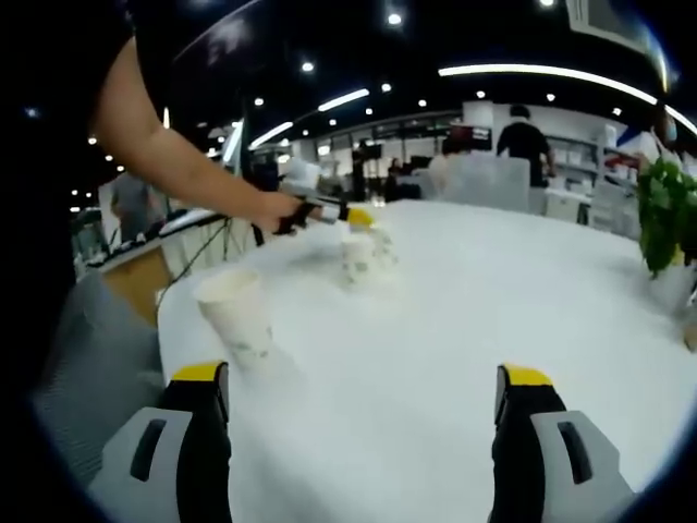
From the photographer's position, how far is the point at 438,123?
453.0cm

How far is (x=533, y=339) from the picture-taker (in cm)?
21.0

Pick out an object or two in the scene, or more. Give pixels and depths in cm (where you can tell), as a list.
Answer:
- lone paper cup (234,314): 18.4 cm
- potted plant (664,234)

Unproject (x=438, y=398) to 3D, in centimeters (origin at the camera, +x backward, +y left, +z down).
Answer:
(-17.5, -7.2, 12.1)

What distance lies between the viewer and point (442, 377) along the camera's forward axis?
0.196 meters

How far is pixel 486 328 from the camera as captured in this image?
0.250 meters

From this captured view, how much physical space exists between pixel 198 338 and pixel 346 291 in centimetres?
25.2

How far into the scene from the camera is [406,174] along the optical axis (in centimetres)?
447.1

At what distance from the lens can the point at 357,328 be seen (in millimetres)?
285

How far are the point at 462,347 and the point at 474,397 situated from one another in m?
0.070

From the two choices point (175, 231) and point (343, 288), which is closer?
point (343, 288)

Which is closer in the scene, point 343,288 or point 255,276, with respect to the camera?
point 255,276

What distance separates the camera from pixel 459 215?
32.85 inches

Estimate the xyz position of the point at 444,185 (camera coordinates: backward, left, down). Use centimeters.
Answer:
(-108.7, -44.5, -40.9)

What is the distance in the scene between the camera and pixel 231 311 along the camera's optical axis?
181 mm

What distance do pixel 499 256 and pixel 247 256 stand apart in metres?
0.640

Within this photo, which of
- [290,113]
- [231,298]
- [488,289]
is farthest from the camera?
[290,113]

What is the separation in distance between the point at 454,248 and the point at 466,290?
0.193 meters
